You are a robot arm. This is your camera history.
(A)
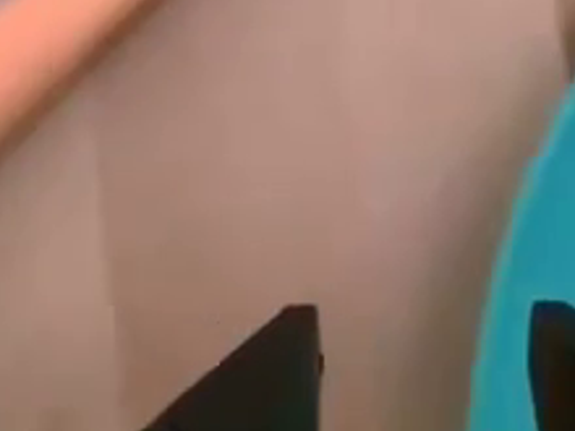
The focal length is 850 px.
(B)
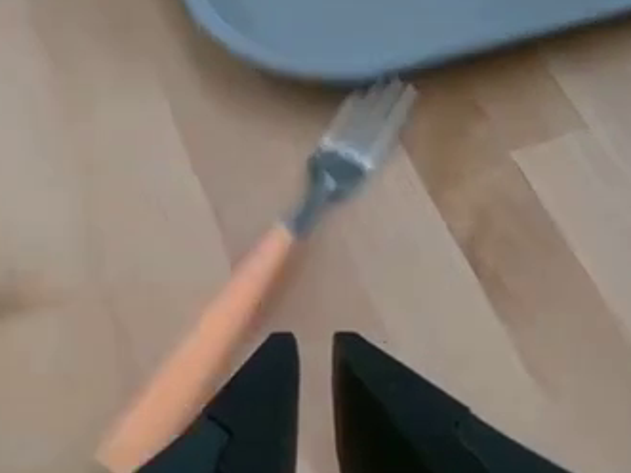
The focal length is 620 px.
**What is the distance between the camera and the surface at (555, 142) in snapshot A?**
Around 14.5 cm.

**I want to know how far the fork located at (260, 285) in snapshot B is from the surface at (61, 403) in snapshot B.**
8.3 cm or so.

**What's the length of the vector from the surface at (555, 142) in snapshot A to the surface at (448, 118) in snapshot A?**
~2.5 cm

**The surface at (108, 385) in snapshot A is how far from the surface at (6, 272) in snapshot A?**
About 2.6 cm, straight-line.

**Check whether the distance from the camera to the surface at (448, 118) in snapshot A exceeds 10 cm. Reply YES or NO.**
YES.

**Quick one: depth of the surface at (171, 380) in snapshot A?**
Close to 15.1 cm.

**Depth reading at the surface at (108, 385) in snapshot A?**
Its depth is about 14.9 cm.

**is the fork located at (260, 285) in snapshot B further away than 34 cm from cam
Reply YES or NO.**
NO.

